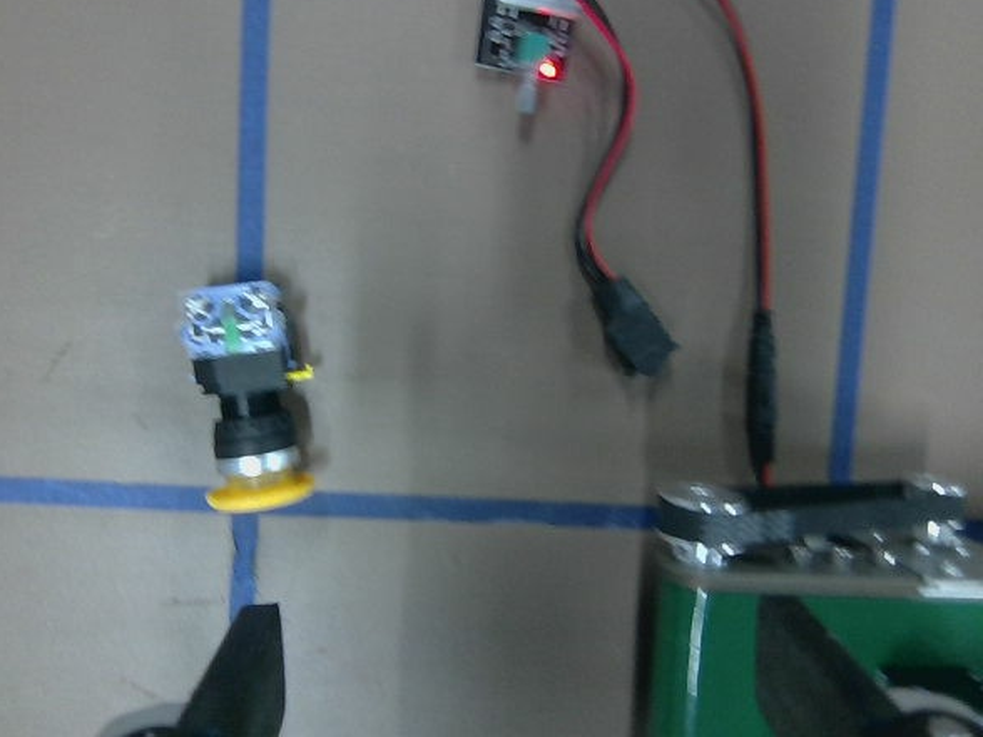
Operator: left or right to line up w/ the small circuit board at column 527, row 10?
Robot: right
Operator: Question for the scene: gripper goes 200 millimetres ahead in its facing direction — is the small circuit board at column 527, row 10 still beyond it?
Robot: No.
